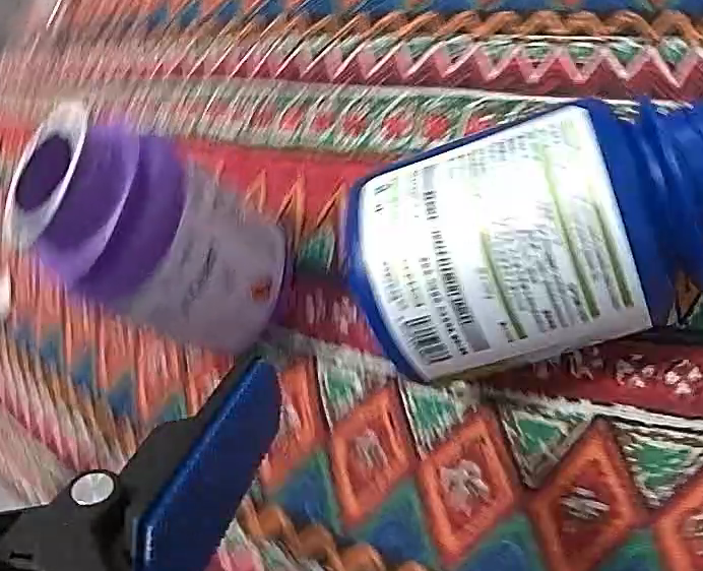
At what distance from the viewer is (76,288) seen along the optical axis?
187 mm

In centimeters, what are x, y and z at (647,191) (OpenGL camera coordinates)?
(6.7, 2.1, -13.1)

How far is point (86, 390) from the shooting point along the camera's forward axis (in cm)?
28.5

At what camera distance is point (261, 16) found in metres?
0.31

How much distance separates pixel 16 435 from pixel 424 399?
9.58 inches

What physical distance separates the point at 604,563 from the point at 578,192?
0.11 meters

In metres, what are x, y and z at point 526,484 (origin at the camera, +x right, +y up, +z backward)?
(0.049, -0.060, -0.174)

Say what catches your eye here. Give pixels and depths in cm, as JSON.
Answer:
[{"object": "blue bottle", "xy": [542, 242], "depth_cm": 13.4}, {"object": "purple bottle", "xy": [148, 232], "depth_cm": 18.2}]

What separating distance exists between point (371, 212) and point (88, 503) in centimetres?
10.1

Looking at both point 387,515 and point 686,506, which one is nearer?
point 686,506

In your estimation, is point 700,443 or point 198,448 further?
point 700,443

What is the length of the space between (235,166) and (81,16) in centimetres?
28.1

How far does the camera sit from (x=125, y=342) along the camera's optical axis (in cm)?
28.0

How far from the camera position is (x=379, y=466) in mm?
199

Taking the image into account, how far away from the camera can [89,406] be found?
0.920 ft

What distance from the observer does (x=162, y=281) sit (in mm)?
191

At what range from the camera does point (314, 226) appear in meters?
0.24

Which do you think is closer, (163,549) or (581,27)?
(163,549)
